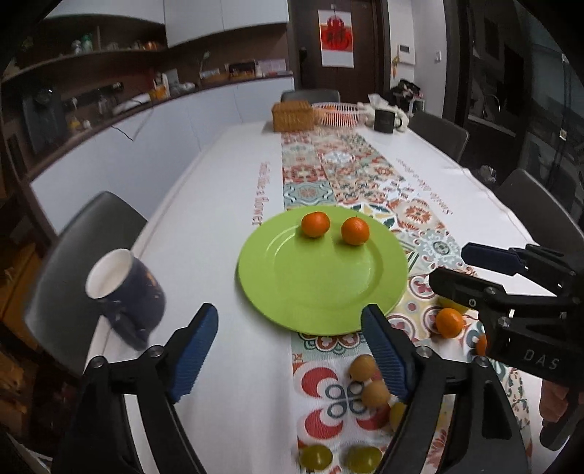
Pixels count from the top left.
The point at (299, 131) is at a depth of 80 centimeters.
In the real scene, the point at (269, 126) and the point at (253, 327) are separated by 91 centimeters, point to point.
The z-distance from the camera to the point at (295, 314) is 23 centimeters.
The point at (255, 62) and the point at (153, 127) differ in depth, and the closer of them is the point at (153, 127).
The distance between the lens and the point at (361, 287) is 26 centimeters.
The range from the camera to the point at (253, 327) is 24 centimeters.
